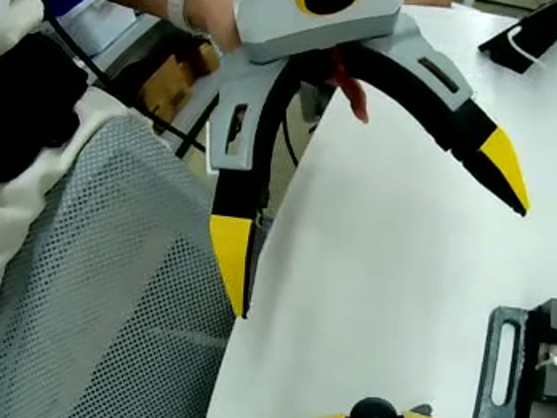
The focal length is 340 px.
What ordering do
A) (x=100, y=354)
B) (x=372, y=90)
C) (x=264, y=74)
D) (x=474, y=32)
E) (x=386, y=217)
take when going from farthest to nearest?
(x=474, y=32) > (x=372, y=90) > (x=386, y=217) > (x=100, y=354) > (x=264, y=74)

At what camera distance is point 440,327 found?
0.651 feet

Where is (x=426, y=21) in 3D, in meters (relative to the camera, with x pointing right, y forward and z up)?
(0.206, 0.438, 0.303)

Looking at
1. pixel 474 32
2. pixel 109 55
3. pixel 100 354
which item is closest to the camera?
pixel 100 354

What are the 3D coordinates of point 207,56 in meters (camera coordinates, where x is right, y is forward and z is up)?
(-0.434, 1.741, 0.840)

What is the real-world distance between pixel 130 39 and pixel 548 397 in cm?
148.0

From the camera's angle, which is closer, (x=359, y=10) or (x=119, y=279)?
(x=359, y=10)

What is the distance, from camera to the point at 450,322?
0.648 feet

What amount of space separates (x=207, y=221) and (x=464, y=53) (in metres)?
0.38

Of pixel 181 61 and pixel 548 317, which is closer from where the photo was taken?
pixel 548 317

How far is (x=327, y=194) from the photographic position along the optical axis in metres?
0.29

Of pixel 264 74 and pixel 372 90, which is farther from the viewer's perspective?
pixel 372 90

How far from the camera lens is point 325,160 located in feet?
1.04

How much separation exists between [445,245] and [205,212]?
0.19m

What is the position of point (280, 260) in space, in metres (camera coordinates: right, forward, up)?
(0.002, 0.269, -0.040)

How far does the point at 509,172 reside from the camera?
14.7 cm

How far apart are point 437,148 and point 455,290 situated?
140 mm

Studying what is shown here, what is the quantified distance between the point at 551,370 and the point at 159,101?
1.67 metres

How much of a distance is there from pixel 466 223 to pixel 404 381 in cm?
13.2

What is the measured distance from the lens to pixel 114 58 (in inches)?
43.15

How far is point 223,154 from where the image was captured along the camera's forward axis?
16.4 cm

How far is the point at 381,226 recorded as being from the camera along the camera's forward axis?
257 millimetres

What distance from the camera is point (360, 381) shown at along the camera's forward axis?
197 mm
